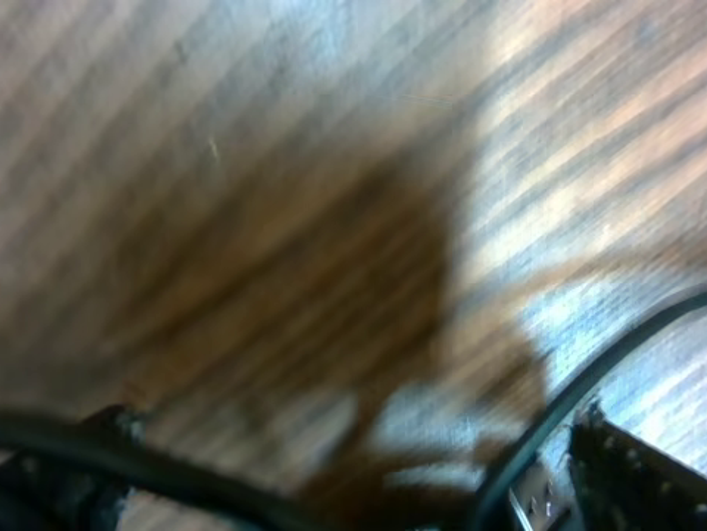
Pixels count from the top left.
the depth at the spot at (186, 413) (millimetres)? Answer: Close to 99mm.
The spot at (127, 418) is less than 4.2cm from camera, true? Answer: nope
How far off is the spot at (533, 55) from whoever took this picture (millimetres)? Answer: 84mm.
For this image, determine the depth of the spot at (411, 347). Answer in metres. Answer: Roughly 0.098m from the viewpoint.
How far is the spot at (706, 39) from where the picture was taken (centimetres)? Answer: Maybe 8.5cm.
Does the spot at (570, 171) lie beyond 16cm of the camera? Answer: nope
